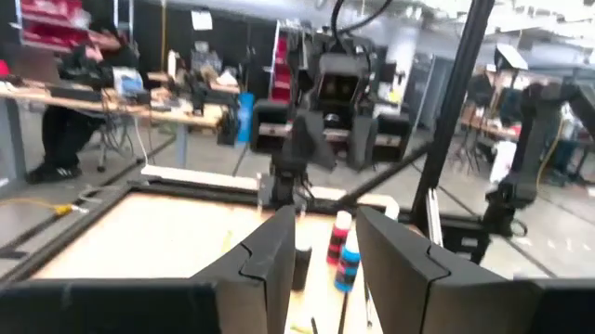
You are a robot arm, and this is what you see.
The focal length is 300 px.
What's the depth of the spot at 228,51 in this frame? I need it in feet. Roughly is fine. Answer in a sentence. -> The spot at 228,51 lies at roughly 14 feet from the camera.
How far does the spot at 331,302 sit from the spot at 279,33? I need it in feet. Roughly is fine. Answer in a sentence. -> The actual distance between the spot at 279,33 and the spot at 331,302 is close to 14 feet.
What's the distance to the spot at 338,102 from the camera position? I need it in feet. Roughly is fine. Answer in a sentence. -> Measured from the camera, the spot at 338,102 is 1 foot away.
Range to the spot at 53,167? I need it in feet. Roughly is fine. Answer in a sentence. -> Relative to the camera, the spot at 53,167 sits at a depth of 8 feet.
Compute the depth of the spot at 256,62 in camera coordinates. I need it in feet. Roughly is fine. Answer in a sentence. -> The spot at 256,62 lies at roughly 14 feet from the camera.
